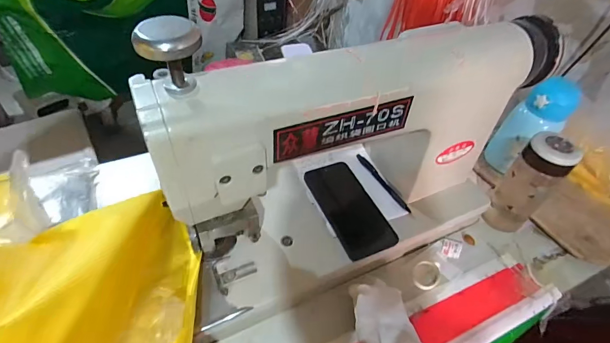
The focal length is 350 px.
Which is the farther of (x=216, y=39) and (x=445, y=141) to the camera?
(x=216, y=39)

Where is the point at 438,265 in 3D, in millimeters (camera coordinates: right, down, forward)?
(201, 142, 528)

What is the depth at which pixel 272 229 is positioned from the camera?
1.651ft

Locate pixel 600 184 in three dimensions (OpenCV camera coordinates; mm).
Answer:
(500, 24, 602)

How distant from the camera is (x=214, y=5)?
5.162ft

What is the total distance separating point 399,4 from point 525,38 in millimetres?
639

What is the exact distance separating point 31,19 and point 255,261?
144.0 cm

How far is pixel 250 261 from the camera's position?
0.465 meters

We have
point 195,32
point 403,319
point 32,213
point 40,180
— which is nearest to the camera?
point 195,32

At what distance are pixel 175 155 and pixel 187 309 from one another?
186 millimetres

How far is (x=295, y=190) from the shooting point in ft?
1.816

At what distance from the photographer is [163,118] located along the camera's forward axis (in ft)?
0.936

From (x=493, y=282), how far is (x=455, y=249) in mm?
68

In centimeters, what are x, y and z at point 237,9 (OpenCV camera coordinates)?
(-31.3, -75.1, 162.8)

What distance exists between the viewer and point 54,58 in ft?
4.761

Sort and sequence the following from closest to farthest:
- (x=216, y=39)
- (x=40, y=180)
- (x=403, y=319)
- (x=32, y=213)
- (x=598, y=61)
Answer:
1. (x=403, y=319)
2. (x=32, y=213)
3. (x=40, y=180)
4. (x=598, y=61)
5. (x=216, y=39)

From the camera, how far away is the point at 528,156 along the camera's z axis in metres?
0.505

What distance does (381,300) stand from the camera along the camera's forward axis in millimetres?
474

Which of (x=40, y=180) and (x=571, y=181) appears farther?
(x=571, y=181)

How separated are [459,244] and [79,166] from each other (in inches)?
25.66

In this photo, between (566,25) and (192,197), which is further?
(566,25)

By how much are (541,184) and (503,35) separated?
8.81 inches

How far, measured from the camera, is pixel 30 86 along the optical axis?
1527 millimetres
